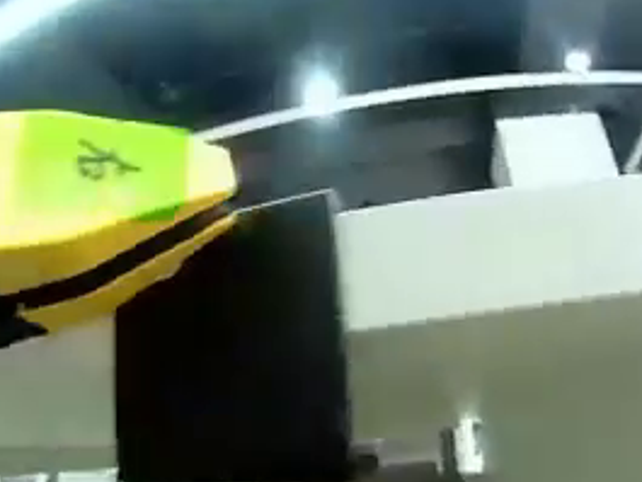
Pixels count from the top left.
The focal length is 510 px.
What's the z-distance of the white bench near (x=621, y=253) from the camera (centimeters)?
8.3 cm
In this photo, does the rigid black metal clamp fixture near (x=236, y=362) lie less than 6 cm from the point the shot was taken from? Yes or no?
No
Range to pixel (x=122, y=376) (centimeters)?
9.7 cm
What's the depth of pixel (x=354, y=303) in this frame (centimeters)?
9.1 cm
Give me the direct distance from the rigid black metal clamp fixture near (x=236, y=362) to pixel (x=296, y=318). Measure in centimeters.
1.4 cm
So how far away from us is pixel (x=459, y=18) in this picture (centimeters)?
276.8 cm
